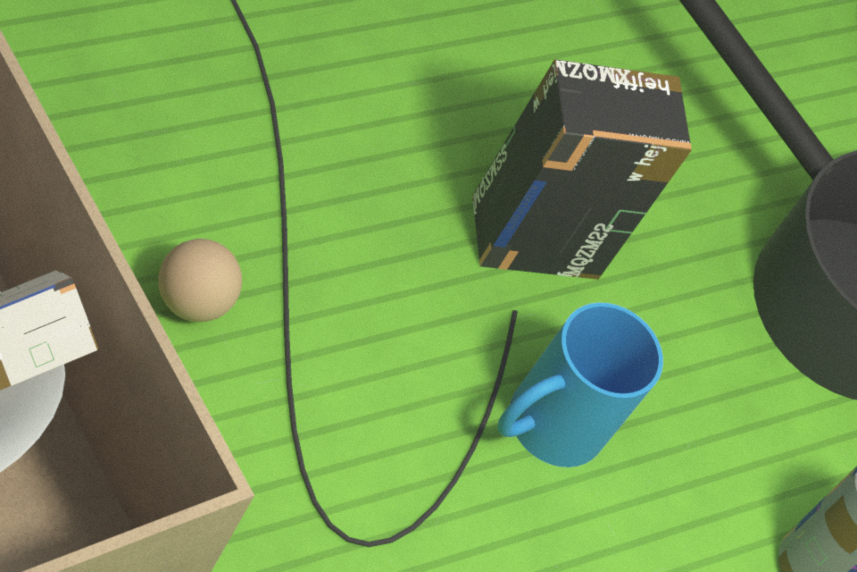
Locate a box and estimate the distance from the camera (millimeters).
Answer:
[580,170], 1556 millimeters

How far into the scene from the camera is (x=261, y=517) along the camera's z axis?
1489mm

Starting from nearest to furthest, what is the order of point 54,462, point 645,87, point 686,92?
point 54,462 → point 645,87 → point 686,92

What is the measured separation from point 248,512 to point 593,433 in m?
0.243

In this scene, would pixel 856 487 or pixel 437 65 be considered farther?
pixel 437 65

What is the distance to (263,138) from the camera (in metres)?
1.653

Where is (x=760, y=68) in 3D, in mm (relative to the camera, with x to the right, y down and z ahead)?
(249, -163, 1695)

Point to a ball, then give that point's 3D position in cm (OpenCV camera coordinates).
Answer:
(200,280), at (-15.2, -0.4, 150.8)

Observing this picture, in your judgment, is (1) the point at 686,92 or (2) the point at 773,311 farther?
(1) the point at 686,92

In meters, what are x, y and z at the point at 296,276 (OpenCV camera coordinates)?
(-0.093, -0.007, 1.598)

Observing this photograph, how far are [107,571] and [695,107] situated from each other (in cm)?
72.5

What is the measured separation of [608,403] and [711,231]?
28.0cm

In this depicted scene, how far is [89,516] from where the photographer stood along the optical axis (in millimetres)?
1446

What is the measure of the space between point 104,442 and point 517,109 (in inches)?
18.46

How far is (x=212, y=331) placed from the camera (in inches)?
61.12

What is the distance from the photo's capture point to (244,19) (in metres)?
1.701

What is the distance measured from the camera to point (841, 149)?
183.4cm

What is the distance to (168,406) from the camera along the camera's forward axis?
134.8 centimetres

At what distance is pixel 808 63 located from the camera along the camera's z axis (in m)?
1.873
